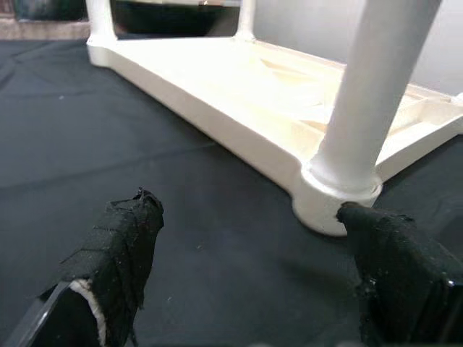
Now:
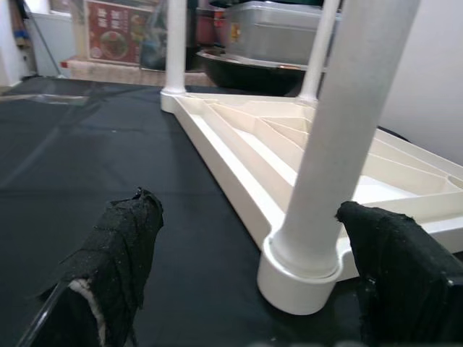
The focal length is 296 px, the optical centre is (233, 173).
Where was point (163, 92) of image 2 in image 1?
[90, 44]
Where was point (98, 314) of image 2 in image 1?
on the gripper
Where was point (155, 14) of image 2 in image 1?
out of view
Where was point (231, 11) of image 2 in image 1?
out of view
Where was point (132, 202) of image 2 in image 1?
on the gripper
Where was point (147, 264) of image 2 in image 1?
on the gripper
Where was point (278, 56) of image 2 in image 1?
out of view
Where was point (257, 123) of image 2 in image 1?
[220, 64]
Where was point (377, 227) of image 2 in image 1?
on the gripper
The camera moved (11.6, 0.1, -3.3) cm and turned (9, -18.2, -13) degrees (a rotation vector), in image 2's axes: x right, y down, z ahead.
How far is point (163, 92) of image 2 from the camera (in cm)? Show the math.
Match in image 1: (90, 44)
Lens distortion: small
Corrected for the turn = (90, 44) rotated by (-9, 18.2, 13) degrees = (220, 89)
Parallax in x = 220 − 163 = 57 px
Pixels from centre = 220 − 233 = -13 px
Depth = (focal length × move right − pixels from centre × move ahead) / parallax = (296 × 11.6 − (-13) × (-3.3)) / 57 = (3433.6 − 42.9) / 57 = 3390.7 / 57 = 59.5 cm
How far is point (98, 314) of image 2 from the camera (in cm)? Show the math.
Match in image 1: it moves with the camera, so can't triangulate
Depth ≈ 6.2 cm
